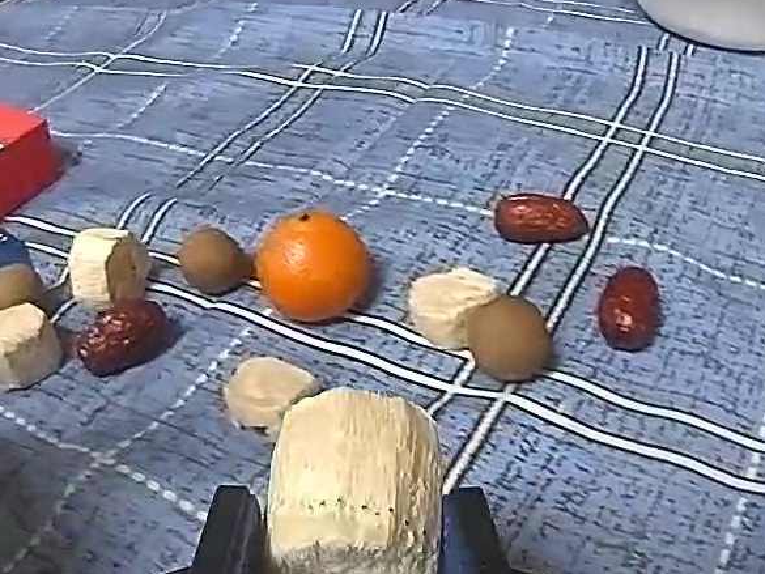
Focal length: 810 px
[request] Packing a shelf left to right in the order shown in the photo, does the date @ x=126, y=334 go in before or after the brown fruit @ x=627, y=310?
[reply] before
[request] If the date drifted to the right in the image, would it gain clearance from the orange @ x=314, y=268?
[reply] no
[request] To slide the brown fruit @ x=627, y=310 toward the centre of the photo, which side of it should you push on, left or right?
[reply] right
